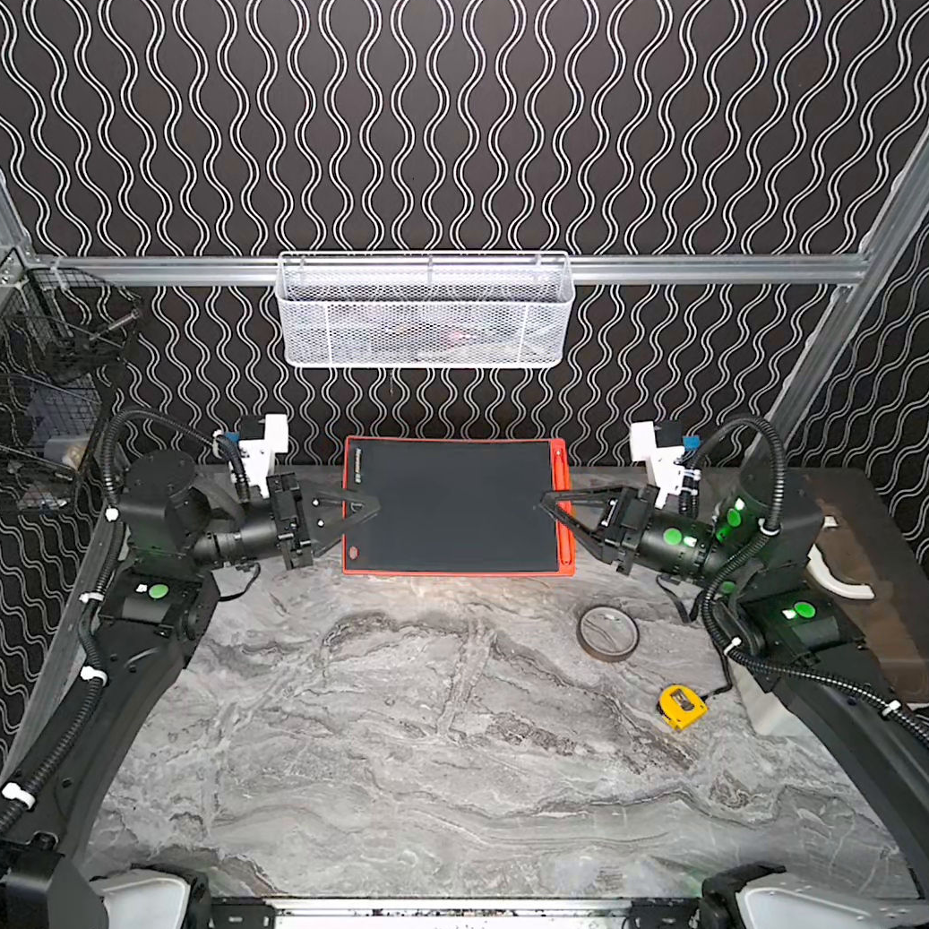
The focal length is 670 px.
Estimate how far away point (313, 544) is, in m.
0.61
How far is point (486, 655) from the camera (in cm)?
99.1
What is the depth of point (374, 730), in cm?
92.0
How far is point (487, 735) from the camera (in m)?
0.92
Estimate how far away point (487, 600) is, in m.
1.05
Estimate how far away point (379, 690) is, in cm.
95.8
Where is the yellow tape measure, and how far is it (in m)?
(683, 709), 0.914 m
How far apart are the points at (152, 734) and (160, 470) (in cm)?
51.0
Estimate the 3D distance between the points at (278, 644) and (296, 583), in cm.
11.2
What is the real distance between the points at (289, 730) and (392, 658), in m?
0.18
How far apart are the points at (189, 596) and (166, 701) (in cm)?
46.1
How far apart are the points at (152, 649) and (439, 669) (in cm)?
53.0
